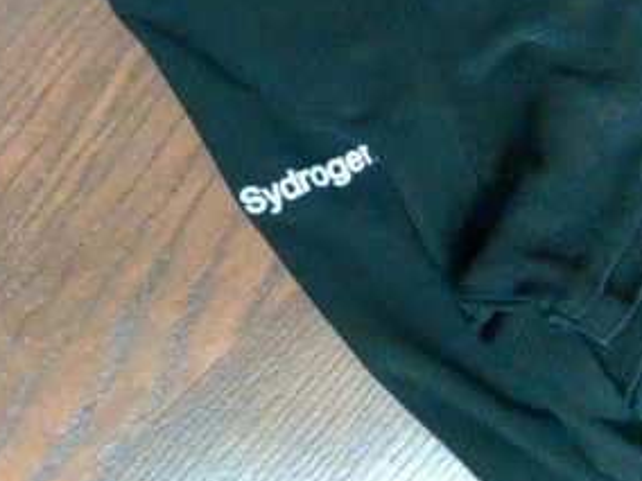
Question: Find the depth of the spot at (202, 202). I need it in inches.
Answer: 12.1 inches

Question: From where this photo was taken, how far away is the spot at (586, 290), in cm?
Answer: 29.0 centimetres

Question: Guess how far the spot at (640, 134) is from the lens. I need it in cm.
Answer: 29.5 centimetres

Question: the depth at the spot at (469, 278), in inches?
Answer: 11.5 inches

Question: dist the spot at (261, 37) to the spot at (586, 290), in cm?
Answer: 16.4 centimetres

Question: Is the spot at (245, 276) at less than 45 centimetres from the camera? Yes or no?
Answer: Yes

